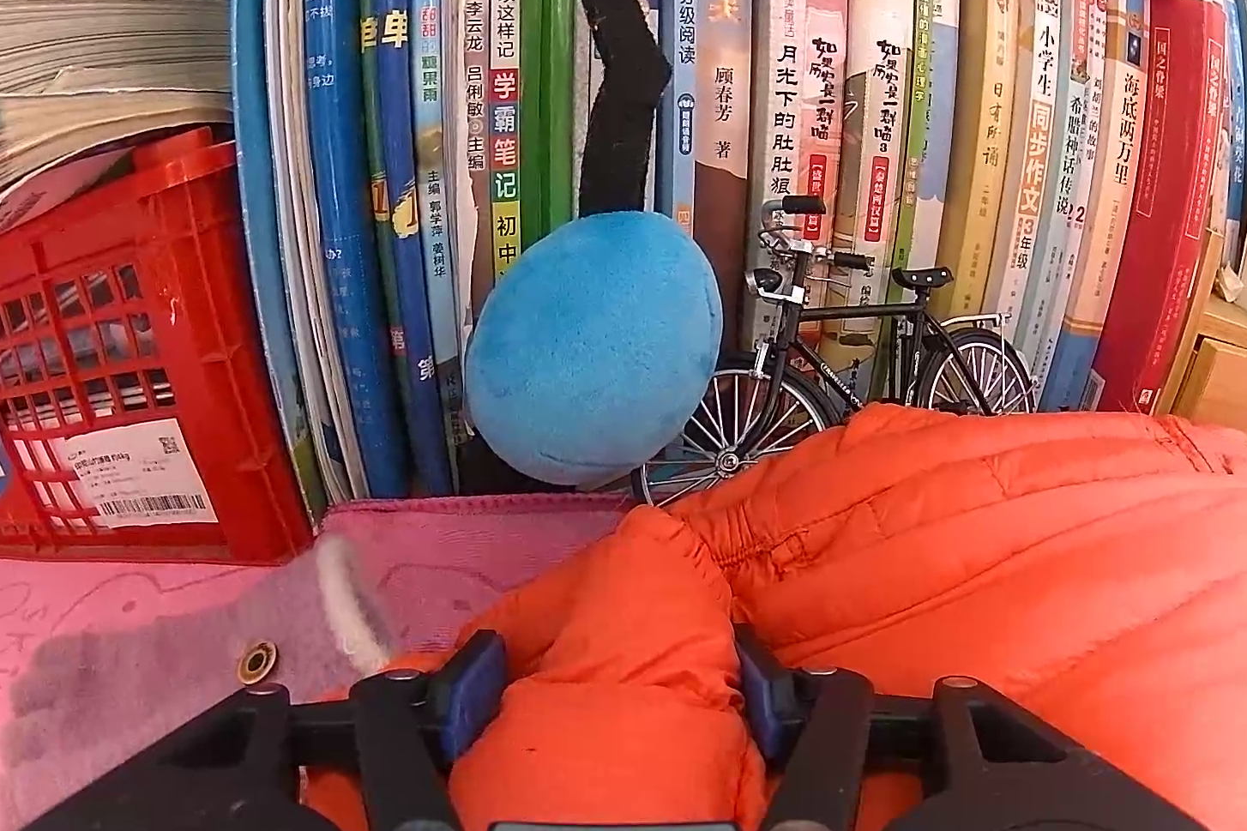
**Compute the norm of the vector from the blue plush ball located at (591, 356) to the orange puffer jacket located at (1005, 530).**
Straight line: 105 mm.

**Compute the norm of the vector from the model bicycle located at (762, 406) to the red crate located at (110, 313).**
Straight line: 206 mm.

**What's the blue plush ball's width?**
I'd say 76 mm.

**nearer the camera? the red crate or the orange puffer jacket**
The orange puffer jacket.

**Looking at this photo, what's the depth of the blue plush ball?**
It's roughly 153 mm from the lens.

